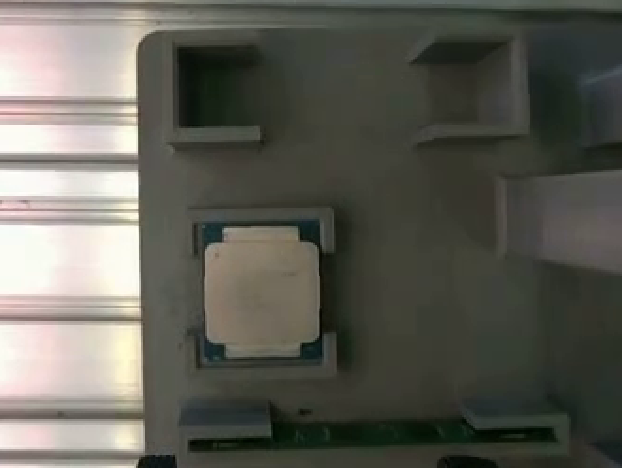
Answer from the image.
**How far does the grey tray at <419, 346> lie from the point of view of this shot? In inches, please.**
around 11.9 inches

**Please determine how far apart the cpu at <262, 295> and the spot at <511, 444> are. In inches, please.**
around 4.2 inches

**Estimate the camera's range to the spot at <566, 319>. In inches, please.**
around 12.1 inches

